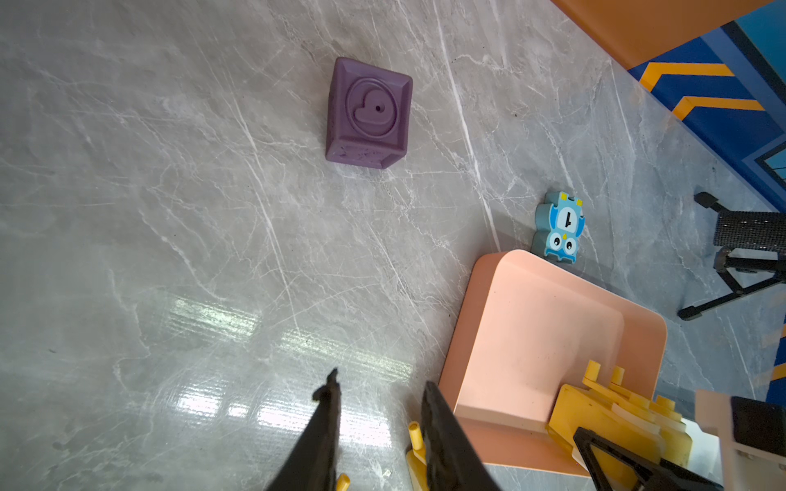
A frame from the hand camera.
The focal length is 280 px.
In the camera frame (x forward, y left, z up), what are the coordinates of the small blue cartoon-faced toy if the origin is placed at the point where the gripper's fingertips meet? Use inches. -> [8.0, -7.4, 3.0]
